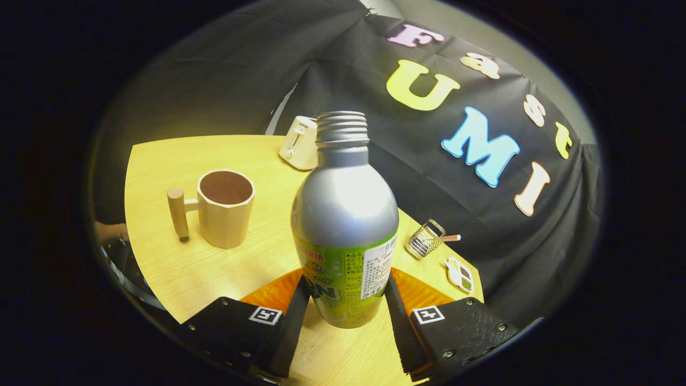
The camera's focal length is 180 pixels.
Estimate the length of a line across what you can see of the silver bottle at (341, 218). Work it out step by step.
True size ~ 5.6 cm
Opposite edges: (291, 210), (397, 228)
Size in the image = sqrt((397 - 291)**2 + (228 - 210)**2) = 108 px
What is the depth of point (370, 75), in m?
0.655
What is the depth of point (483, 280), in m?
0.642
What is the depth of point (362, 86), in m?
0.691
